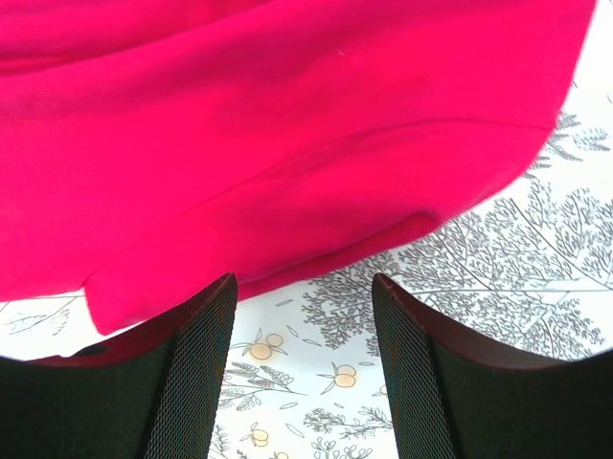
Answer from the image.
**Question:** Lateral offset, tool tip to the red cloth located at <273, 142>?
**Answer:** Roughly 13 millimetres left for the red cloth located at <273, 142>.

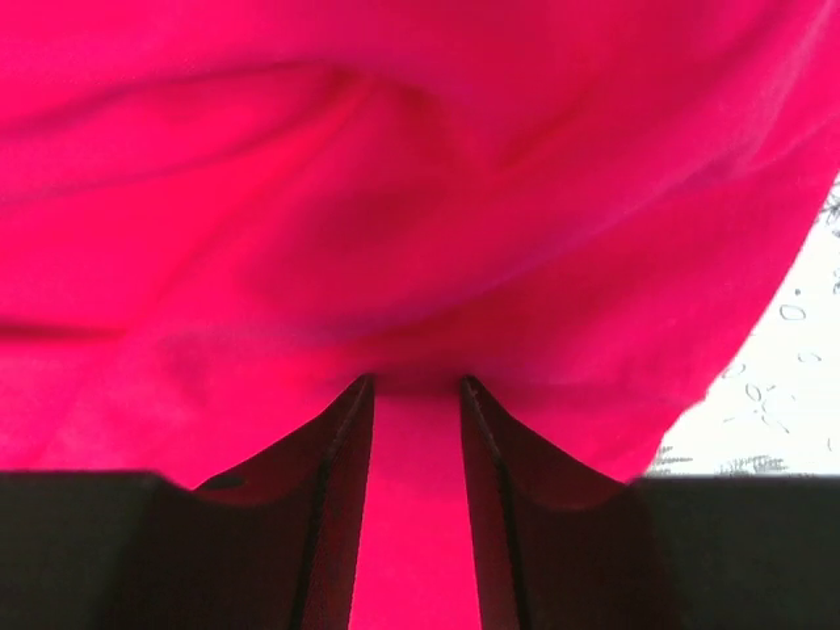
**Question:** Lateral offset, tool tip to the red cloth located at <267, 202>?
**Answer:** Roughly 36 millimetres left for the red cloth located at <267, 202>.

